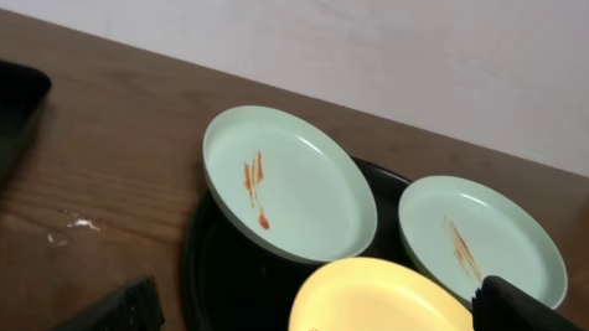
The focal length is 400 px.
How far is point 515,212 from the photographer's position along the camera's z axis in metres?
0.466

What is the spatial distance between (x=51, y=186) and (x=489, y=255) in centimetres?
41.6

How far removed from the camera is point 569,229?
24.82 inches

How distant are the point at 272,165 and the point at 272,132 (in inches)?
1.85

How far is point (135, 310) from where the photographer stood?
8.8 centimetres

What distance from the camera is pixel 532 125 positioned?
0.793 m

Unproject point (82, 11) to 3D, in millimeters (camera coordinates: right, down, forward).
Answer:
(-266, -194, 515)

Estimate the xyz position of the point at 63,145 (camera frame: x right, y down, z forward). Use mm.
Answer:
(-197, -17, 354)

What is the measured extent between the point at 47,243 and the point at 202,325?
4.63 inches

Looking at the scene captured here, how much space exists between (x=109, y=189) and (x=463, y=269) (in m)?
0.335

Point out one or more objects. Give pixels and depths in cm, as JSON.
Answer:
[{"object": "tray", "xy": [201, 291], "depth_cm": 27.6}]

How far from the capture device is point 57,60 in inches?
17.98

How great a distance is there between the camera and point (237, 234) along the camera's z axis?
33.4 cm

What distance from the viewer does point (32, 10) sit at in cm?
50.5

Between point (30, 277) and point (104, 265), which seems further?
point (104, 265)

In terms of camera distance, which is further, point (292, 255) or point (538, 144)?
point (538, 144)

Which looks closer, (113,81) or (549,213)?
(113,81)

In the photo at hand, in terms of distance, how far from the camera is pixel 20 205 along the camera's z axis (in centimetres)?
29.0
